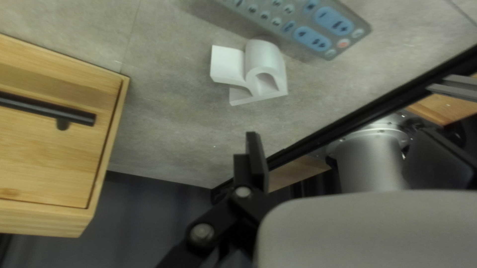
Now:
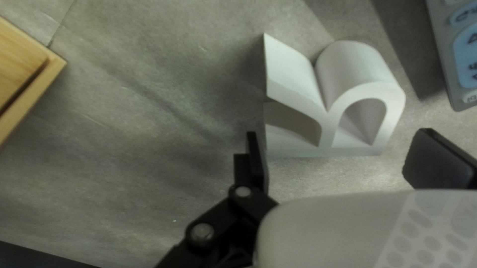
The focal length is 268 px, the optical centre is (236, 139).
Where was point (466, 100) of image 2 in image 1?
[327, 56]
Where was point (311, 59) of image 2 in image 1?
[242, 49]
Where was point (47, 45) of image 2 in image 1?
[119, 72]
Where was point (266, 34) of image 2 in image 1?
[213, 45]
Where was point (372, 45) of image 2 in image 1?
[268, 39]
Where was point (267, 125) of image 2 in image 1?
[230, 88]
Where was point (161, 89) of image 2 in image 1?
[175, 79]
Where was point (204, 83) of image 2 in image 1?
[195, 71]
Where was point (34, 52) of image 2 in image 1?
[116, 79]
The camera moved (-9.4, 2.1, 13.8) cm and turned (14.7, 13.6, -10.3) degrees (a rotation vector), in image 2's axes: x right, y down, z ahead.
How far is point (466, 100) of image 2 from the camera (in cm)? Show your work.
Match in image 1: (327, 56)
Lens distortion: small
Without the rotation = (327, 56) rotated by (-14.7, -13.6, 10.3) degrees = (264, 140)
Shift in x = 264 − 466 = -202 px
Pixels from centre = 264 − 236 = 28 px
Depth = (focal length × move right − pixels from centre × move ahead) / shift = (268 × (-9.4) − 28 × 13.8) / (-202) = (-2519.2 − 386.4) / (-202) = -2905.6 / (-202) = 14.4 cm
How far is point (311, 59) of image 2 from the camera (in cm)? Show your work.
Match in image 1: (242, 49)
Lens distortion: small
Without the rotation = (242, 49) rotated by (-14.7, -13.6, 10.3) degrees = (188, 117)
Shift in x = 188 − 311 = -123 px
Pixels from centre = 188 − 236 = -48 px
Depth = (focal length × move right − pixels from centre × move ahead) / shift = (268 × (-9.4) − (-48) × 13.8) / (-123) = (-2519.2 − (-662.4)) / (-123) = -1856.8 / (-123) = 15.1 cm
